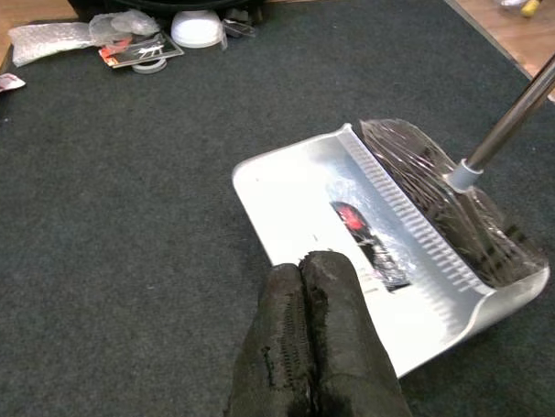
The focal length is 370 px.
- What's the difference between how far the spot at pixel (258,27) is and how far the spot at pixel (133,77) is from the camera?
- ~3.8 inches
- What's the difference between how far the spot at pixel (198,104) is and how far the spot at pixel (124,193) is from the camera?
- ~4.3 inches
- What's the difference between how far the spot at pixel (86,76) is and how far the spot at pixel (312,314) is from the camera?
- ~21.8 inches
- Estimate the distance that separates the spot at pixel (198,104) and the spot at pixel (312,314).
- ~21.9 inches
